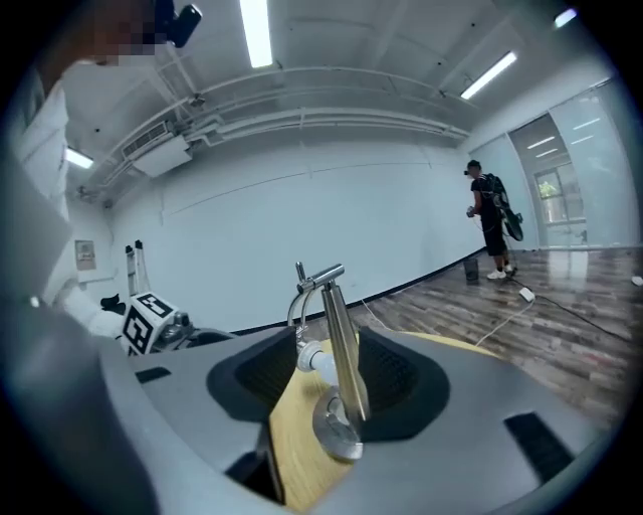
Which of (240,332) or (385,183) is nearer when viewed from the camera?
(240,332)

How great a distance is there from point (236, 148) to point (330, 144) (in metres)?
1.59

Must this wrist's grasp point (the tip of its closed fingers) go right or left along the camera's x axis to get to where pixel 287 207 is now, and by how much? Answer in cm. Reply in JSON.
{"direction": "left", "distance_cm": 49.5}

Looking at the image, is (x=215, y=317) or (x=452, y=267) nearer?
(x=215, y=317)

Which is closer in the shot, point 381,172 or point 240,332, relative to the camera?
point 240,332

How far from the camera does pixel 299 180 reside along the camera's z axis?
2.17 m

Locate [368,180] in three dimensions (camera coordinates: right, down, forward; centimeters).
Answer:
(75.8, -119.0, 229.6)

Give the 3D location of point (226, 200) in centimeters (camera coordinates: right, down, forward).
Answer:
(-146.7, -80.3, 203.6)

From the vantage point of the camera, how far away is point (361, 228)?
7.410 ft

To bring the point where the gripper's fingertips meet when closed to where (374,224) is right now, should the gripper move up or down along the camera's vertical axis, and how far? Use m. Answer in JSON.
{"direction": "up", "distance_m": 0.495}

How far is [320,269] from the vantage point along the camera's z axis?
2.18 meters

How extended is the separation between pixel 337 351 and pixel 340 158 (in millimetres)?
2699

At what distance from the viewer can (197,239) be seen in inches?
77.49

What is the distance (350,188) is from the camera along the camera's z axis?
2256 millimetres

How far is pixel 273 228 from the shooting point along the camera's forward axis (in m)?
2.12

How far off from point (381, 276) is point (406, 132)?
307.0 centimetres

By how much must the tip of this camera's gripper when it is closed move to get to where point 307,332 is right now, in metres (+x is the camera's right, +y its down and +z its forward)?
(-0.173, 0.960, 1.688)

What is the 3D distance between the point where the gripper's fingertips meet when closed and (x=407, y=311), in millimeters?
1966

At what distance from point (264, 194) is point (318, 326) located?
2.03 meters

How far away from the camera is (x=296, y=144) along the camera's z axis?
7.143 ft

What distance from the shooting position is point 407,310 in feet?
5.45

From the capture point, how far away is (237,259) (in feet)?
6.71

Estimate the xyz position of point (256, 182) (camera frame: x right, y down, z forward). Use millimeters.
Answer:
(-1002, -1078, 2095)

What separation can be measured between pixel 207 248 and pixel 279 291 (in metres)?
1.30

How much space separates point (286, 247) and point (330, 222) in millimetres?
730
